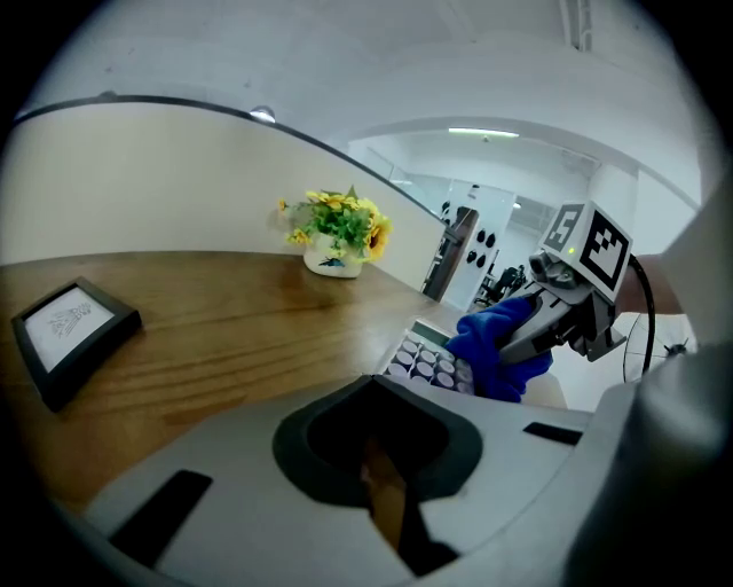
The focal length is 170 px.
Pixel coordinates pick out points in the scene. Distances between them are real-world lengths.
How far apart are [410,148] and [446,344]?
4529mm

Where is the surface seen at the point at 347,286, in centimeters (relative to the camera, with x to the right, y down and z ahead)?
(-4.1, -1.0, 33.6)

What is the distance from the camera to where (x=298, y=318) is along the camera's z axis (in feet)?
0.652

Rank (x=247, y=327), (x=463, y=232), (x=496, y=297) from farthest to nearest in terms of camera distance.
(x=496, y=297) > (x=463, y=232) > (x=247, y=327)

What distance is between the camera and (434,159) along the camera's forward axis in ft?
9.673

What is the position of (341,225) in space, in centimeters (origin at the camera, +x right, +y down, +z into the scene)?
(-4.9, -12.2, 30.4)

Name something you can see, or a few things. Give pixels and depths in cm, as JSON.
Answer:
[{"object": "calculator", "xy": [422, 361], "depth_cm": 14.9}, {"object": "cloth", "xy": [489, 346], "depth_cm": 15.2}]

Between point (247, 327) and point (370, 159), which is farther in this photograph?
point (370, 159)

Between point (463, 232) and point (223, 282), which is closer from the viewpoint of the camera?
point (223, 282)

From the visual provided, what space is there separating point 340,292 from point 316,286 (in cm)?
4.3

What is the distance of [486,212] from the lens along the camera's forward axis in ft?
8.522

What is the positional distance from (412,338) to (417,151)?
4.410m

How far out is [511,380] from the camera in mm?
135

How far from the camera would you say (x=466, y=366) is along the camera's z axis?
0.520 feet

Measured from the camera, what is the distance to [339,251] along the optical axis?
0.902 ft

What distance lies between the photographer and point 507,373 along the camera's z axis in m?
0.141

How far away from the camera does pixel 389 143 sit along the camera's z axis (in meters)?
2.888

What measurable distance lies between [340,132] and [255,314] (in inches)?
136.96
